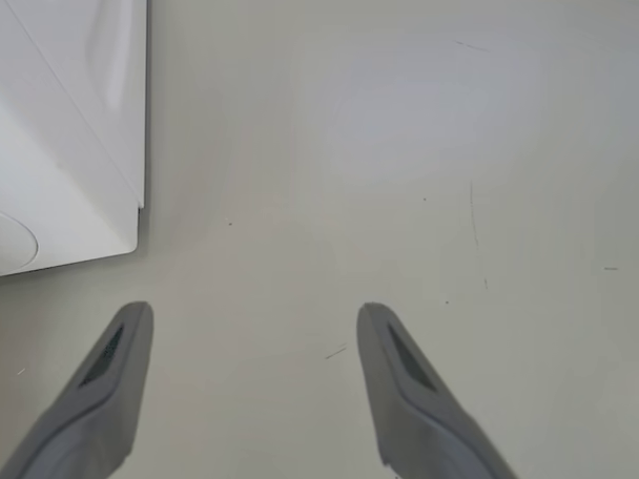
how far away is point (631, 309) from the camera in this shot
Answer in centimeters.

approx. 31.6cm

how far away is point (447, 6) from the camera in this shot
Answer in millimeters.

approx. 447mm

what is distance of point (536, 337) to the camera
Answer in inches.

approx. 12.4in

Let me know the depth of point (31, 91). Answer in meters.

approx. 0.235m

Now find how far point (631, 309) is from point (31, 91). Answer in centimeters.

approx. 34.3cm

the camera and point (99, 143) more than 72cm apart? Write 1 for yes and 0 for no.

0

